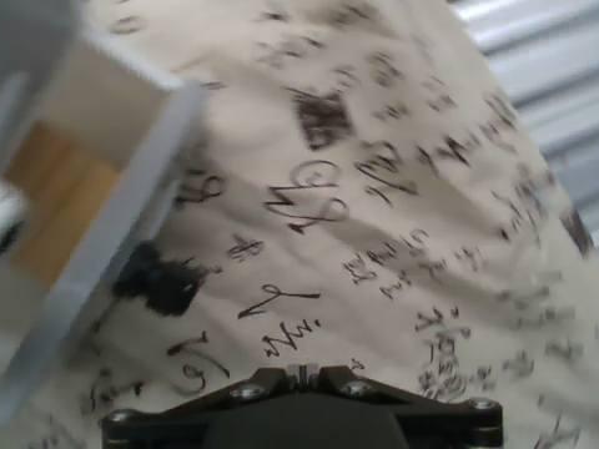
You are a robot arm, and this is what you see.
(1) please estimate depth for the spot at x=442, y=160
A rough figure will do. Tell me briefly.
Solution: Looks like 32 cm.
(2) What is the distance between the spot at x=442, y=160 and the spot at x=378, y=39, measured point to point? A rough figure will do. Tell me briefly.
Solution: Just about 8 cm.
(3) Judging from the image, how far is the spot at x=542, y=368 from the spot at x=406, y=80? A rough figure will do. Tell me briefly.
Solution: Just about 20 cm.
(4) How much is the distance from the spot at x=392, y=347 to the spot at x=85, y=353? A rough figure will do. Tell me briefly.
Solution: Estimated: 18 cm.
